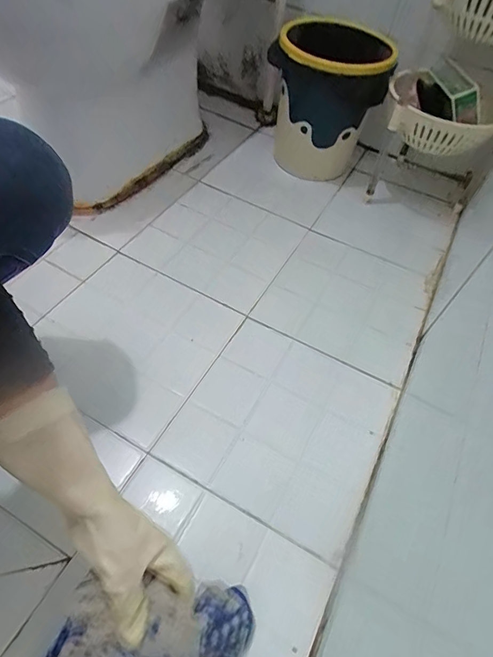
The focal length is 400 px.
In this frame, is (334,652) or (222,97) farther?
(222,97)

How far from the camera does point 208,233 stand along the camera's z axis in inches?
35.31

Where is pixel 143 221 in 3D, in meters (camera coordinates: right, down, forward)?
(-0.228, -0.239, 0.886)

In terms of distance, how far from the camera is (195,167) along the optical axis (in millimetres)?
1015

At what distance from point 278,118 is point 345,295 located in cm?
47.7

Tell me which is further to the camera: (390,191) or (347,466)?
(390,191)

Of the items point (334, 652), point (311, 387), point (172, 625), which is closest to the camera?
point (172, 625)

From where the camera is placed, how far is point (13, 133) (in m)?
0.372

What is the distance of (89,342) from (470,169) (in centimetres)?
98.5

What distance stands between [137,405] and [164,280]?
266 mm

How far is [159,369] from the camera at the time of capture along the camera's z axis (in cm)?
66.3

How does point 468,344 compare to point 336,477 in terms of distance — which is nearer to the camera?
point 336,477

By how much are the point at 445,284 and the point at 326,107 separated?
0.451 meters

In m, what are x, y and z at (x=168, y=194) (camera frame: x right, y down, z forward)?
(-0.187, -0.321, 0.959)

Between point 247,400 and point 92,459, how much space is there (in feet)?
1.047

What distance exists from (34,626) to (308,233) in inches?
31.42

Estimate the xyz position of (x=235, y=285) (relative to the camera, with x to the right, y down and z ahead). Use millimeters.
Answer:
(-23, -86, 797)

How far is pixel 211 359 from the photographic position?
680 millimetres

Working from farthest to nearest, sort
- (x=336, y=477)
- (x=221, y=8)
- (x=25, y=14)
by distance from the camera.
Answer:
(x=221, y=8) → (x=25, y=14) → (x=336, y=477)

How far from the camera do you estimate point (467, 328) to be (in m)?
0.695

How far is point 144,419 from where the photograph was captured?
612 mm

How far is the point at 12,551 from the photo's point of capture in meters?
0.497

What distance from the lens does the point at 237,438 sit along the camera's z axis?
1.981 ft
